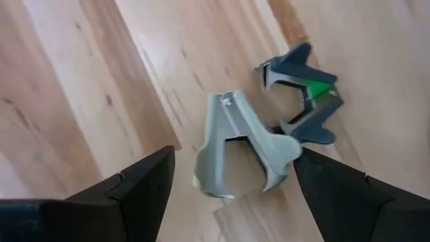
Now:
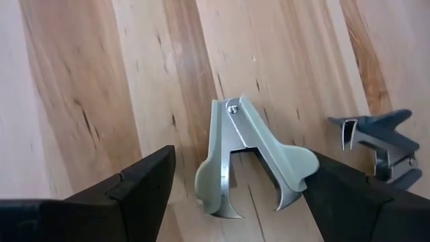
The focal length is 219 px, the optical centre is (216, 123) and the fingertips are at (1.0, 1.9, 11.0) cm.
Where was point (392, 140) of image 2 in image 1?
[308, 76]
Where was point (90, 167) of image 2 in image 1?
[36, 158]
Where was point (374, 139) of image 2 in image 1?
[291, 77]
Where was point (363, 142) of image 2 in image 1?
[281, 81]
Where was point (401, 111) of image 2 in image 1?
[299, 47]
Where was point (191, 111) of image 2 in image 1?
[123, 87]
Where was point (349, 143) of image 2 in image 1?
[266, 84]
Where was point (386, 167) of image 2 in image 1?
[309, 100]
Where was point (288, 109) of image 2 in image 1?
[217, 69]
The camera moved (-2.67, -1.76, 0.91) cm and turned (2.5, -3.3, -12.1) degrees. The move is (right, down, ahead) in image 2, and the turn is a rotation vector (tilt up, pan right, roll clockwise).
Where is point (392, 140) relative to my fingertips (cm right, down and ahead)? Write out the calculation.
Same point in image 1: (308, 76)
Lens distortion: small
Corrected for the turn = (308, 76) rotated by (-2.5, 3.3, 12.1) degrees = (330, 107)
Shift in x = 330 - 392 = -62 px
Pixels from centre = 330 - 216 = 114 px
Depth = (focal length * move right - pixels from centre * move ahead) / shift = (219 * (-2.67) - 114 * 0.91) / (-62) = (-584.73 - 103.74) / (-62) = -688.47 / (-62) = 11.1 cm
Right of the camera ~ 9.1 cm
Down from the camera ~ 0.9 cm
Offset = (right, down, depth) - fingertips = (9.1, 0.9, 11.1) - (1.0, 1.9, 11.0) = (8.1, -1.0, 0.1) cm
Would closing now pinch that exact spot? no
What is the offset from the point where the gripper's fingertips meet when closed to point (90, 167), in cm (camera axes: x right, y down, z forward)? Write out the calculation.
Same point in image 1: (36, 158)
Lens distortion: small
Corrected for the turn = (36, 158) rotated by (-2.5, 3.3, 12.1) degrees = (51, 130)
Shift in x = 51 - 90 = -39 px
Pixels from centre = 51 - 216 = -165 px
Depth = (focal length * move right - pixels from centre * move ahead) / shift = (219 * (-2.67) - (-165) * 0.91) / (-39) = (-584.73 - (-150.15)) / (-39) = -434.58 / (-39) = 11.1 cm
Right of the camera = (x - centre x) * depth / focal length = (90 - 216) * 11.1 / 219 = -6.4 cm
Down from the camera = (y - centre y) * depth / focal length = (167 - 123) * 11.1 / 219 = 2.2 cm
Offset = (right, down, depth) - fingertips = (-6.4, 2.2, 11.1) - (1.0, 1.9, 11.0) = (-7.4, 0.3, 0.1) cm
Would closing now pinch that exact spot? no
